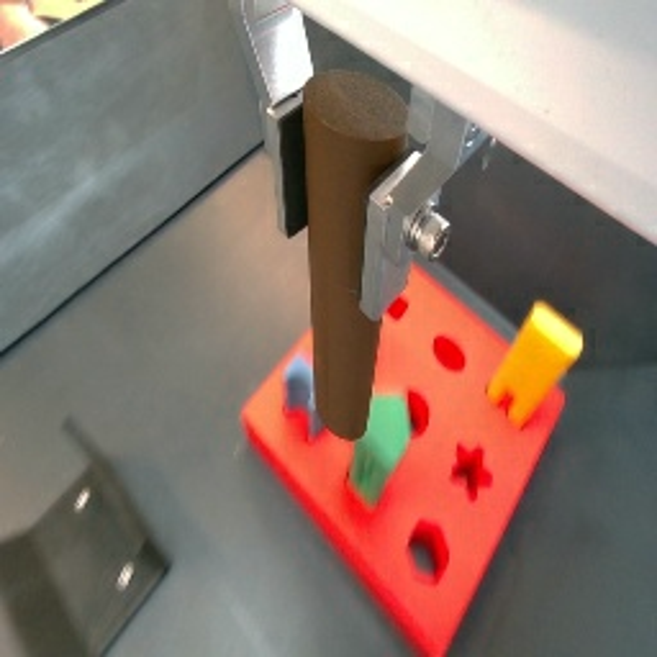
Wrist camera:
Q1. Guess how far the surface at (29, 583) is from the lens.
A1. Approximately 346 mm.

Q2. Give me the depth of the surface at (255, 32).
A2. 119 mm or so.

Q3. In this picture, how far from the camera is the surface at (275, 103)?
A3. Depth: 127 mm.

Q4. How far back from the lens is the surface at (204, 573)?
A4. It's about 371 mm away.

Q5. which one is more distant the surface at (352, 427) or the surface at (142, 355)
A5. The surface at (142, 355) sits farther back.

